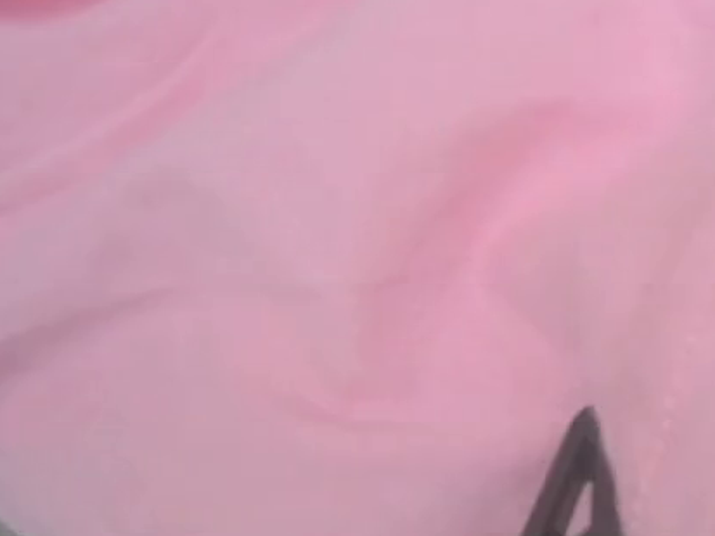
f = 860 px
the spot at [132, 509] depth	15.8 centimetres
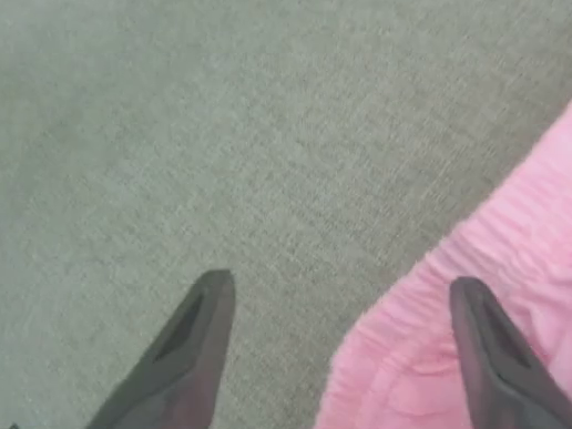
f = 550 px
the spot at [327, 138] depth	17.0 centimetres
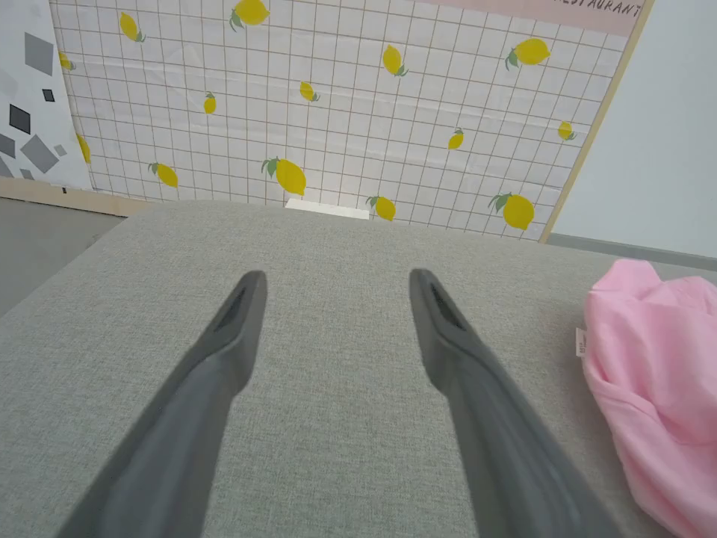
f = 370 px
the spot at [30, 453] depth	17.3 centimetres
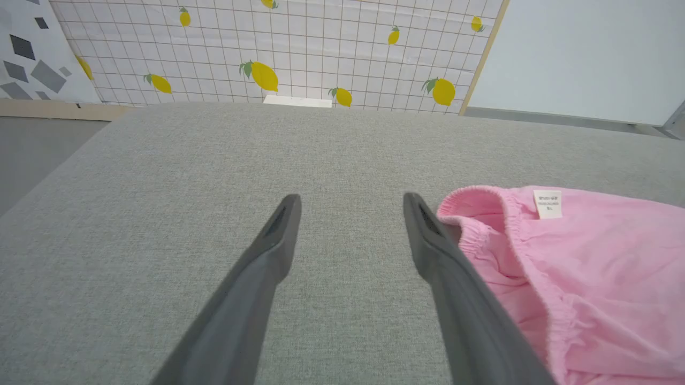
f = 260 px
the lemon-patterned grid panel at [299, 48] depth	72.4 centimetres
